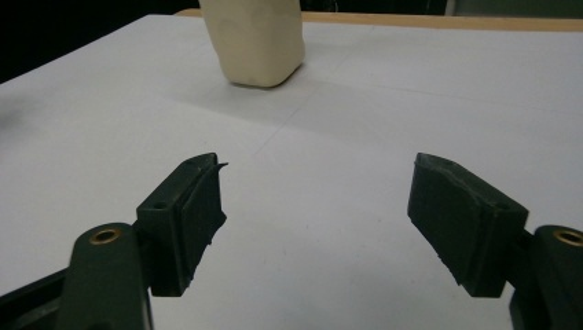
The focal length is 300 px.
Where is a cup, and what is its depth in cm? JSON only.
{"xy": [257, 41], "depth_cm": 28.6}
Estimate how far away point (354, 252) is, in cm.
17.7
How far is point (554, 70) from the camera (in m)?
0.273
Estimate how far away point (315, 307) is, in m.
0.158
